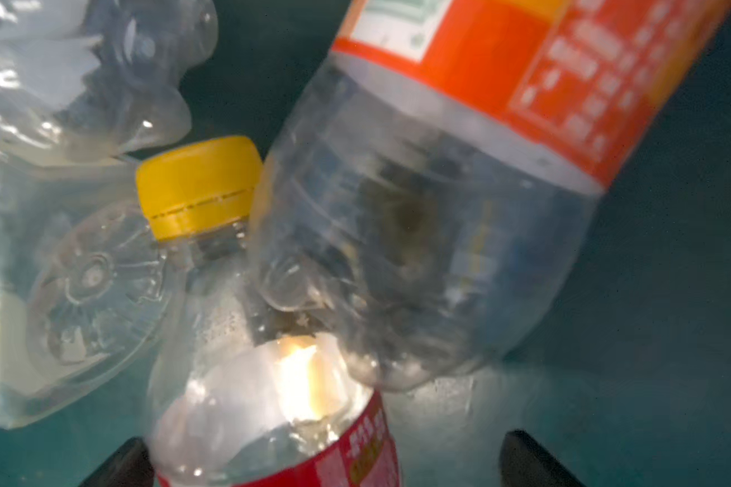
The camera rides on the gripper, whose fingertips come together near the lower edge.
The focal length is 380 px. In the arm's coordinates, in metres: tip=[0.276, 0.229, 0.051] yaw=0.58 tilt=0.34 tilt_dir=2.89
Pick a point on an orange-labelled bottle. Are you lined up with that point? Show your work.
Orange-labelled bottle: at (501, 48)
Going straight down, the gripper lands at: (309, 458)
Error right in the picture ≈ 0.032 m
Error up in the picture ≈ 0.083 m
Picture right, in the arm's axes = (cos(yaw), sin(yaw)) = (cos(0.58), sin(0.58)) = (0.836, 0.548)
Picture up, in the arm's axes = (-sin(yaw), cos(yaw)) = (-0.548, 0.836)
Move = error right · picture right + error up · picture up = 0.032 · (0.836, 0.548) + 0.083 · (-0.548, 0.836) = (-0.019, 0.087) m
Target = tip + move = (0.276, 0.229) + (-0.019, 0.087) = (0.257, 0.316) m
Length of the move = √((-0.019)² + 0.087²) = 0.089 m
Lined up (within 0.02 m)? 0.089 ≥ 0.02, so no
